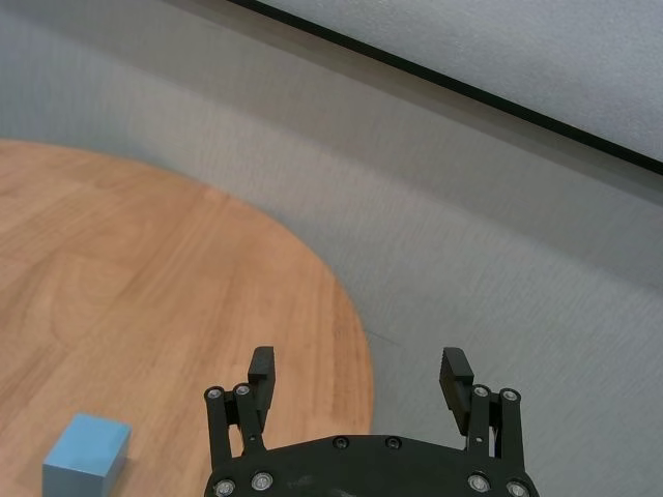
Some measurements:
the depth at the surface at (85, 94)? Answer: Roughly 58.9 cm.
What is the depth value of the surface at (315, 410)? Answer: Roughly 31.4 cm.
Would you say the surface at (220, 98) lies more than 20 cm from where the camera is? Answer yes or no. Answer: Yes.
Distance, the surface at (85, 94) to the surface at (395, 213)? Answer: Roughly 47.9 cm.
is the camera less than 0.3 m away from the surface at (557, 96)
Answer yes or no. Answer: No.
